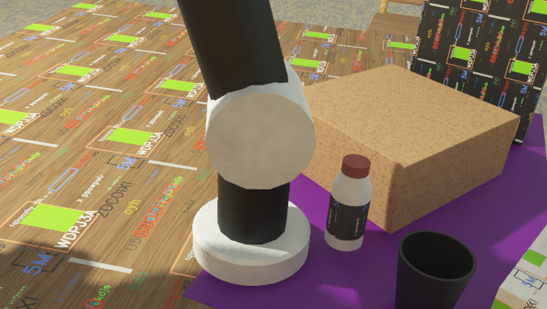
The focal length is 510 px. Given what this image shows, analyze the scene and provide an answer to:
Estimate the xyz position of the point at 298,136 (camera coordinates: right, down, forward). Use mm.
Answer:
(22, -16, 453)

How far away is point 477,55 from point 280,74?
1.605ft

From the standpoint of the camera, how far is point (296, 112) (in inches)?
17.35

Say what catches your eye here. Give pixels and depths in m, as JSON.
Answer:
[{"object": "cup", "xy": [433, 262], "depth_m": 0.514}, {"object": "bottle", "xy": [349, 204], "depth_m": 0.554}, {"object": "box", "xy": [406, 140], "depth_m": 0.626}]

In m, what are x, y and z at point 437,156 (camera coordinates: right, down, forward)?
(0.193, 0.003, 0.607)

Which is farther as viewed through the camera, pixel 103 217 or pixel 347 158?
pixel 103 217

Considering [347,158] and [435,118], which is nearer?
[347,158]

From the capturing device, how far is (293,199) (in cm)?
66.8

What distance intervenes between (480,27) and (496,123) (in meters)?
0.195

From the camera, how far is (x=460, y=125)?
2.205 ft

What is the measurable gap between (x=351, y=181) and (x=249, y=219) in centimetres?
11.7

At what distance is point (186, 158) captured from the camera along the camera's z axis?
0.738 metres

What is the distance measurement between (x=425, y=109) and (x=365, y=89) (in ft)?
0.308

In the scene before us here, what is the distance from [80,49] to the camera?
108.9cm

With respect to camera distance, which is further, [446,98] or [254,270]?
[446,98]

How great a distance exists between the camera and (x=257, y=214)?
20.22 inches

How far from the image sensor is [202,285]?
0.526 metres

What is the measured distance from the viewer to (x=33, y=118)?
32.03 inches
